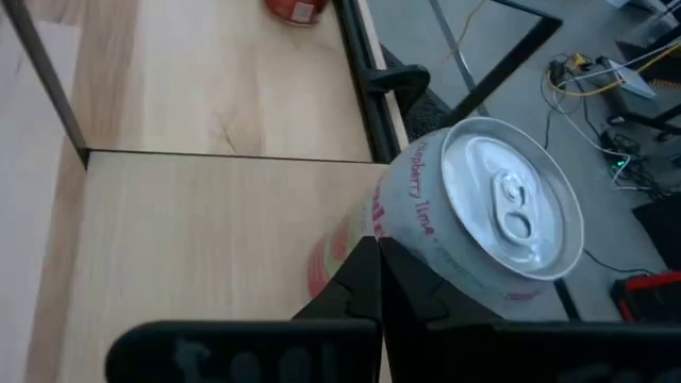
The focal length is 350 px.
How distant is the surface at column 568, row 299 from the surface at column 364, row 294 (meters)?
1.79 m
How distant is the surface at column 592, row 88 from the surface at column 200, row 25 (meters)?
2.87 m
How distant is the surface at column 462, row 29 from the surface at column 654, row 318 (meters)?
1.83 m
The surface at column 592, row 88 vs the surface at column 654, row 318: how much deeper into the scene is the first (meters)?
0.97 m
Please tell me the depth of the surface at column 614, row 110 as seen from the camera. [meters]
2.35 m
